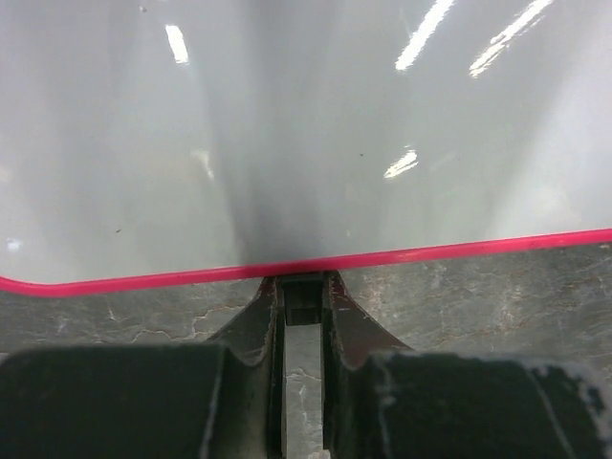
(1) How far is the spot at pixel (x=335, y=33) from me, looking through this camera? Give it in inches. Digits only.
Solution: 5.3
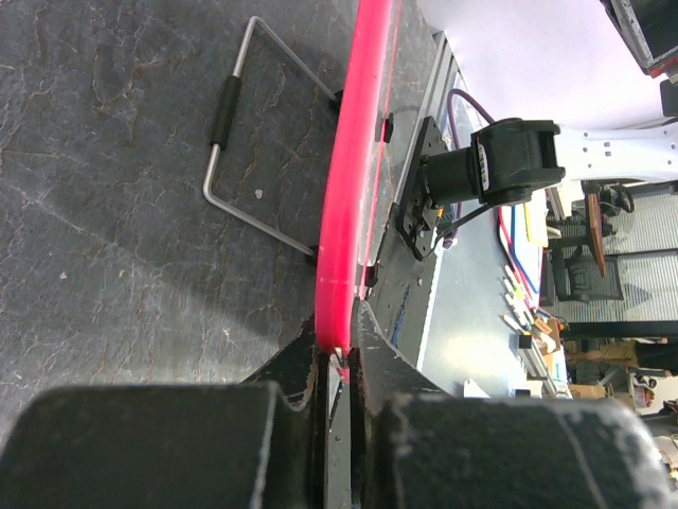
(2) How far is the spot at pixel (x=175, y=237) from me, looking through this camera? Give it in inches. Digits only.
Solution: 9.3
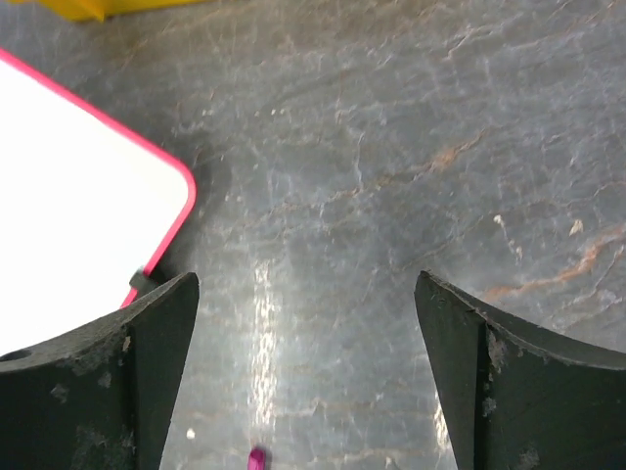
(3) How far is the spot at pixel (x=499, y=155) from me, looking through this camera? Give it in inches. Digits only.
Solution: 10.3
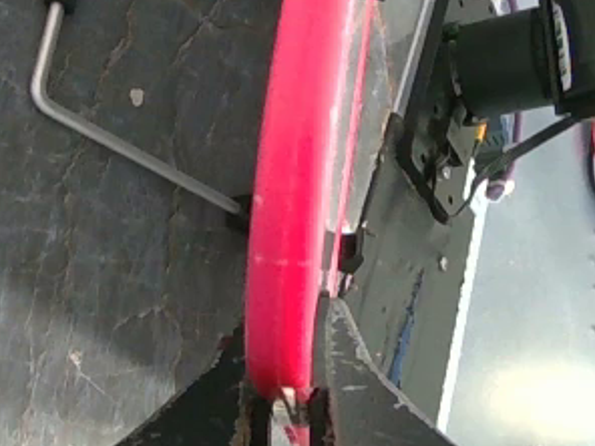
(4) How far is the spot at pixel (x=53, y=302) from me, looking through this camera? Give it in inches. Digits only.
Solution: 10.0
